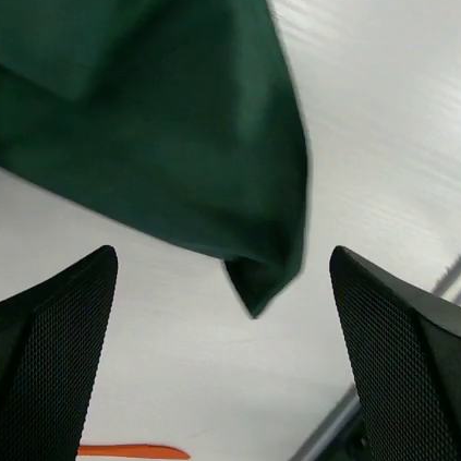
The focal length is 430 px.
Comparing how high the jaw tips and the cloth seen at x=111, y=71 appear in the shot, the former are lower.
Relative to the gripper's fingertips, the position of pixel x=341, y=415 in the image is lower.
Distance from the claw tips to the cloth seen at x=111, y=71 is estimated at 0.098 m.
